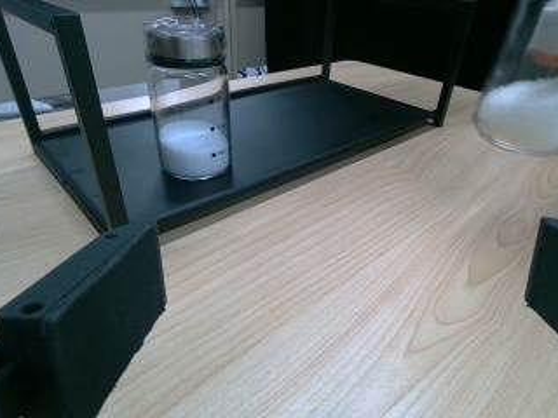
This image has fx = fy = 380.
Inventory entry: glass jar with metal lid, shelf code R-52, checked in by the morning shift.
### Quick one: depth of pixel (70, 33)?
17.6 cm

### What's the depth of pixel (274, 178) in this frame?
33.5 cm

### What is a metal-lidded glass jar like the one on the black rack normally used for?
It is normally used for storing and dispensing seasonings or other dry ingredients.

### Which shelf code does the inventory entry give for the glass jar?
R-52

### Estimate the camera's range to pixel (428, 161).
40.1 cm

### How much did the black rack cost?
Can't tell from the photo.

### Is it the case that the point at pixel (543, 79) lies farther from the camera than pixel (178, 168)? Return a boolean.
False

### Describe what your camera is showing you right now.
A glass jar with a metal lid and white contents stands on a black rack on a light wooden table, with another clear container of white material at the right edge and dark gripper fingers at the sides.

